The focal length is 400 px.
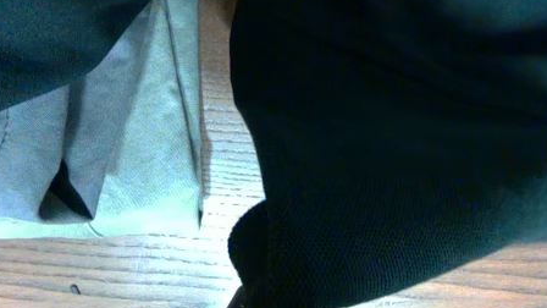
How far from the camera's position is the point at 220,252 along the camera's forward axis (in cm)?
20.6

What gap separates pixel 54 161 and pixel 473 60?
0.181 metres

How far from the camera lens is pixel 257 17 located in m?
0.173

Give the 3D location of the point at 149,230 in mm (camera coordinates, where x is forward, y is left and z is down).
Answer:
(172, 54, 33)

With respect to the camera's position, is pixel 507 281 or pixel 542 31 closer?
pixel 542 31

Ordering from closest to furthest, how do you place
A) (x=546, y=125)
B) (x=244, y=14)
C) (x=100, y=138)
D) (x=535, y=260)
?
(x=100, y=138) < (x=244, y=14) < (x=546, y=125) < (x=535, y=260)

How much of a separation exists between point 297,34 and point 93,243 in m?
0.144

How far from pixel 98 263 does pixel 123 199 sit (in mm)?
63

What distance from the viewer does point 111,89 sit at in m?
0.141

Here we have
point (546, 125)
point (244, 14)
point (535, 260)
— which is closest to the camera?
point (244, 14)

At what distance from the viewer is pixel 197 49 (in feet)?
0.563

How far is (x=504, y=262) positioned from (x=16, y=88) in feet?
0.787

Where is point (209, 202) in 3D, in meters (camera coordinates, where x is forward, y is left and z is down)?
(0.198, 0.032, 0.024)

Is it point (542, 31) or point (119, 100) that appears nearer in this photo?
point (119, 100)

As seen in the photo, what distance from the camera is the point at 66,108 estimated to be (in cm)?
12.6

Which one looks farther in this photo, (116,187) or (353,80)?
(353,80)

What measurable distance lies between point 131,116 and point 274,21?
0.239 feet

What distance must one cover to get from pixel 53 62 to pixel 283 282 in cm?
8.3

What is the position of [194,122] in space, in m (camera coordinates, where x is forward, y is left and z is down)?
(0.174, 0.035, -0.014)

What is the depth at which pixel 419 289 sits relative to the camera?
0.220 metres

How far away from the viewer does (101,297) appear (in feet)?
0.682

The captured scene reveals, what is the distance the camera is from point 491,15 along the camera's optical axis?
0.592ft

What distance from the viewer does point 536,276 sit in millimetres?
222
